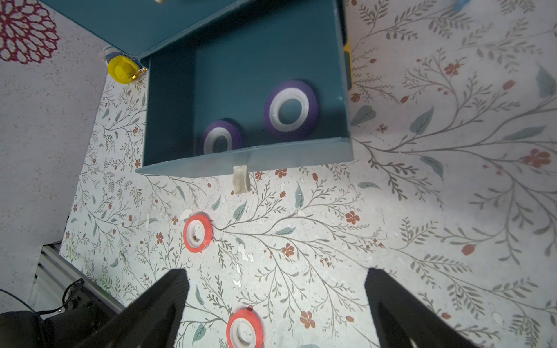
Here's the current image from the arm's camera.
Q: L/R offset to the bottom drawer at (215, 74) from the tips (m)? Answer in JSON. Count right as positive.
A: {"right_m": -0.076}
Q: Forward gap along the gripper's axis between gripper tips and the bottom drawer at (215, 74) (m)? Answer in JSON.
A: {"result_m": 0.198}
